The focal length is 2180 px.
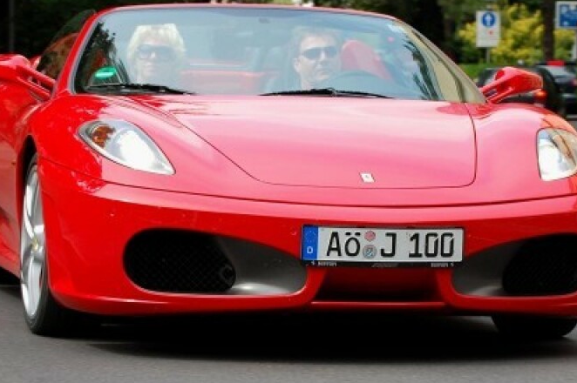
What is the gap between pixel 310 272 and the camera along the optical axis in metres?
7.41

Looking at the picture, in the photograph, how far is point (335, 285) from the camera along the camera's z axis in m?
7.44

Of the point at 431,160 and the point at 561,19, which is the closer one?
the point at 431,160

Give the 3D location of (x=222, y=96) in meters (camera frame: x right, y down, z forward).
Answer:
(-0.25, -0.37, 8.37)

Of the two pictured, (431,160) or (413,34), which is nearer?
(431,160)

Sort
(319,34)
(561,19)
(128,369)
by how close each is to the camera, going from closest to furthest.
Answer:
(128,369) → (319,34) → (561,19)

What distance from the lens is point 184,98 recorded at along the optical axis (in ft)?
27.1

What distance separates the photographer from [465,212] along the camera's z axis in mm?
7469

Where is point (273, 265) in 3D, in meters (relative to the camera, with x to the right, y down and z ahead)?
(-0.05, 0.25, 7.44)

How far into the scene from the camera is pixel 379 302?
7.51 meters

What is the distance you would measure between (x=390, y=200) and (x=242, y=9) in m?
1.92

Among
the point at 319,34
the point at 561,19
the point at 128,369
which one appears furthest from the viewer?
the point at 561,19

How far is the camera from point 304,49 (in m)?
8.79

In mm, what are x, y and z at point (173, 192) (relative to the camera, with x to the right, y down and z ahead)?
(-395, 5, 7459)

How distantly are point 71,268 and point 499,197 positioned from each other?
1.52 metres

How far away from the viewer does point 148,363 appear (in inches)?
295

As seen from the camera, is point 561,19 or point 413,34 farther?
point 561,19

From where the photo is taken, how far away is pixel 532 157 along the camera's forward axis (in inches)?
308

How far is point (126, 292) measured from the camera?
754 centimetres

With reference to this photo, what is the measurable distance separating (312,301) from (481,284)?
617 mm

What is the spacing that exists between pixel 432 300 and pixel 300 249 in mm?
520

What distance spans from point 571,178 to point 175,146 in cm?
144

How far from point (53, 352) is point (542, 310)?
69.1 inches
